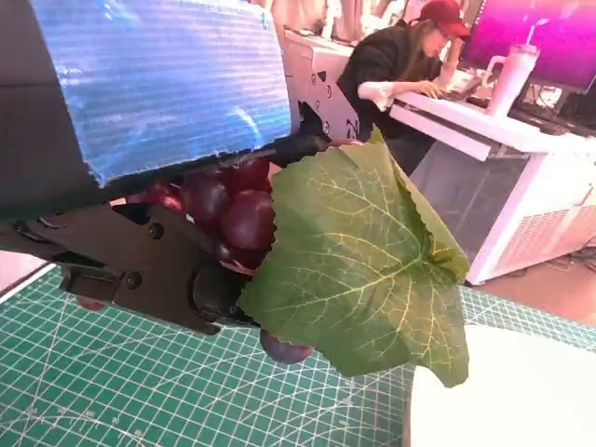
Where along the depth axis is the spot at column 379, row 410, counting from the camera? [cm]
Answer: about 25.6 centimetres
In the actual world, the spot at column 307, row 398 is how far from the spot at column 251, row 349? [cm]
Answer: about 5.5 centimetres
Not the pixel distance, the real one: how far is the spot at column 571, row 354 from the spot at column 415, row 404? [cm]
Answer: about 16.0 centimetres
how far away is the spot at column 251, row 349 from the camera in this shot
[cm]
Answer: about 27.7 centimetres
